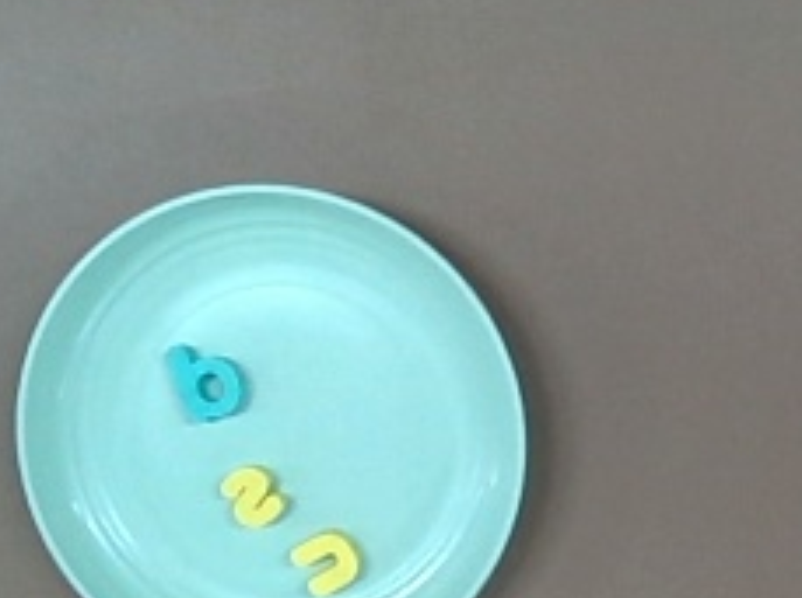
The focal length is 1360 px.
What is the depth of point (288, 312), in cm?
53.5
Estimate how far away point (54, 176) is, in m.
0.532
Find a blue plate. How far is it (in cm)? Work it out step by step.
Position in the image: (383, 417)
Edges: (19, 437), (523, 437)
Size in pixels = 523 - 19 = 504 px
True size: about 19.6 cm
Distance from the camera = focal length * true size / size in pixels = 1360 * 19.6 / 504 = 52.9 cm
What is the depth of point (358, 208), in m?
0.504
